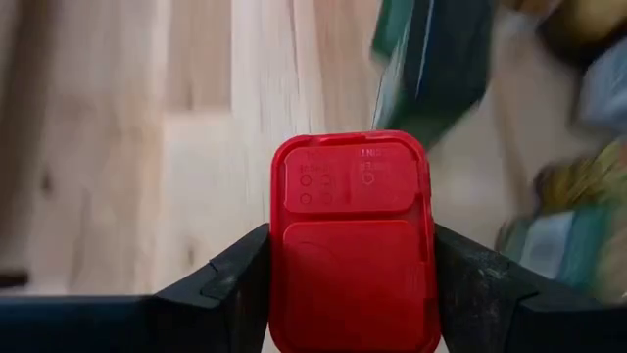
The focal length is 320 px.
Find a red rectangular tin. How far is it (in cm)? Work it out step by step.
Location: (354, 244)
Opposite edges: (270, 241), (433, 241)
Apparent span = 433 - 270 = 163 px
Physical span ≈ 4.4 cm
Depth = focal length · physical span / apparent span = 320 · 4.4 / 163 = 8.6 cm
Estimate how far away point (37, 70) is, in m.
0.218
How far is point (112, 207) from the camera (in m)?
0.194
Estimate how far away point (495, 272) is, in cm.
6.7
